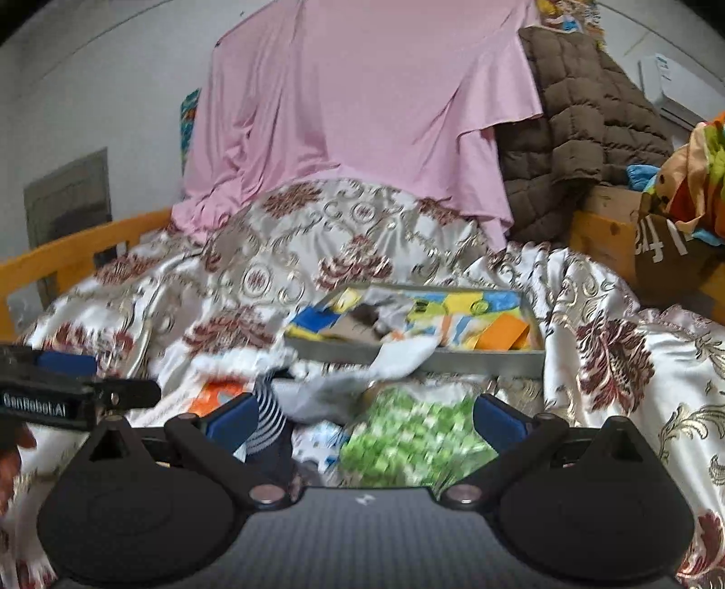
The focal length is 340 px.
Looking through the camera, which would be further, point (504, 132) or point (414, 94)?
point (414, 94)

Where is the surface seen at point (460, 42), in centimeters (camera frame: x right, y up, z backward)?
(33.1, 96.5, -86.2)

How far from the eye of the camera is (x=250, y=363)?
0.333 meters

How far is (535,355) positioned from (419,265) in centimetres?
36.7

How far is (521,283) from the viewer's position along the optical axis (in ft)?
2.128

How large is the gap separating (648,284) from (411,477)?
0.482m

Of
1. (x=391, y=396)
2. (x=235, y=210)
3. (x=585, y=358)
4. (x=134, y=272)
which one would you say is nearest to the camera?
(x=391, y=396)

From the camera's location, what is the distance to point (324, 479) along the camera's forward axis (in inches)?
10.21

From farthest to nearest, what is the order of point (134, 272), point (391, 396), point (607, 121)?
point (607, 121) → point (134, 272) → point (391, 396)

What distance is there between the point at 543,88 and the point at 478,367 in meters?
0.735

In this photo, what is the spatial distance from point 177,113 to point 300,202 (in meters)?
0.900

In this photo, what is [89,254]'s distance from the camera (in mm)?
540

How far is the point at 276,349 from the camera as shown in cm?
49.9

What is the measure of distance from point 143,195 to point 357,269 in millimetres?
1187

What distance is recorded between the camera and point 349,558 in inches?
1.59

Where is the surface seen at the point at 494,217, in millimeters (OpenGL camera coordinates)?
(314, 242, -763)

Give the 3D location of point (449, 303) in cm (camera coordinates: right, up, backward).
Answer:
(14.9, 2.3, -59.6)

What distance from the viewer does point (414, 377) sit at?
401mm

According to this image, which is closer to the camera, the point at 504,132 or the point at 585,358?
the point at 585,358

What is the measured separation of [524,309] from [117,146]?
1.730m

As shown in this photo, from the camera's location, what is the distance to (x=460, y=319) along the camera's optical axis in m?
0.432

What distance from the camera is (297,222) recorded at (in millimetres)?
724

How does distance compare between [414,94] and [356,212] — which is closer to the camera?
[356,212]
